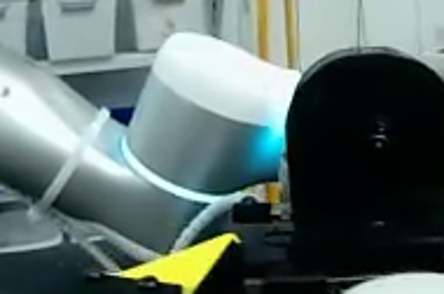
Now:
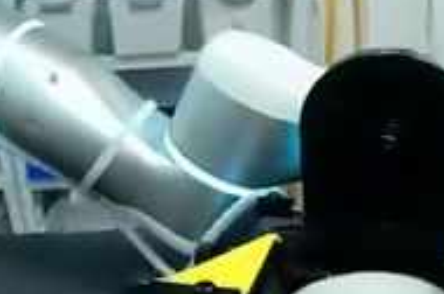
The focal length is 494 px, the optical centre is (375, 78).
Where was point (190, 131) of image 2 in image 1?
[149, 140]
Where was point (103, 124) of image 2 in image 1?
[59, 138]
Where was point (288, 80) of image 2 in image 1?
[248, 81]
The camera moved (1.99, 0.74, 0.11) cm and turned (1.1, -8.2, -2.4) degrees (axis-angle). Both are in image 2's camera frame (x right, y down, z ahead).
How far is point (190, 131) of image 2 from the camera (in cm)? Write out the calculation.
In image 1: (149, 140)
Lens distortion: too large to triangulate
Depth by eye ≈ 32.4 cm
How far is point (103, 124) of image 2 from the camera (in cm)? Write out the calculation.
In image 1: (59, 138)
Lens distortion: too large to triangulate
Depth by eye ≈ 31.0 cm
